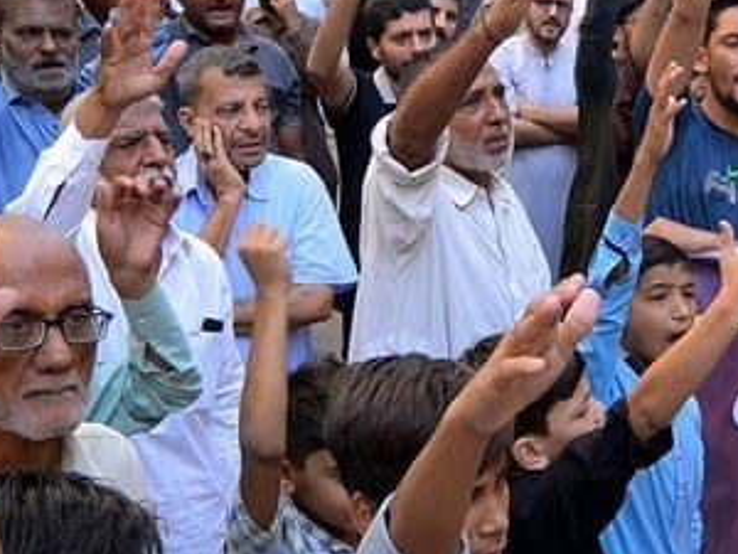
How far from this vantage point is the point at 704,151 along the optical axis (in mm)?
3860

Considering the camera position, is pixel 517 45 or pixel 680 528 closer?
pixel 680 528

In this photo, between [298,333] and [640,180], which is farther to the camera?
[298,333]

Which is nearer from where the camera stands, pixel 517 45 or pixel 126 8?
pixel 126 8

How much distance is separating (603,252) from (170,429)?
0.87 m

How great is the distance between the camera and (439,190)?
135 inches

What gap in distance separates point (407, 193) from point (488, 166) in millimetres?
311

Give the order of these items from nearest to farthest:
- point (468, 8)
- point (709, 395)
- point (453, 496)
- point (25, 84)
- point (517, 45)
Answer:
point (453, 496)
point (709, 395)
point (25, 84)
point (517, 45)
point (468, 8)

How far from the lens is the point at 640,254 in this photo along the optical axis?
2.92 metres

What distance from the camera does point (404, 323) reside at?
346 cm

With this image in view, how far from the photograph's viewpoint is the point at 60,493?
157 cm

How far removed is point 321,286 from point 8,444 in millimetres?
1578

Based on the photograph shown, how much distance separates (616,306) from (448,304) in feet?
2.24

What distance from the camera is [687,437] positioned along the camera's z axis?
2.75m

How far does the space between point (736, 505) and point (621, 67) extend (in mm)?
1746

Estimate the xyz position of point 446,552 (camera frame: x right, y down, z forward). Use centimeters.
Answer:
(9, 31, 171)

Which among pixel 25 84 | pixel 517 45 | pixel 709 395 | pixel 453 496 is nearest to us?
pixel 453 496

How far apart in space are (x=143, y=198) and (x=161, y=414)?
1.16 feet

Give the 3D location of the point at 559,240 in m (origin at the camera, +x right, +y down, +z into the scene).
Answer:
(0.66, -0.13, 5.22)

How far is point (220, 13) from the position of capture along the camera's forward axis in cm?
507

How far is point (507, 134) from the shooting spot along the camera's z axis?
3.55m

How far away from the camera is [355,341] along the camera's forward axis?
3581 millimetres

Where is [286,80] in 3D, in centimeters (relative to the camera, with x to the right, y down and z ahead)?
(-25, -61, 482)
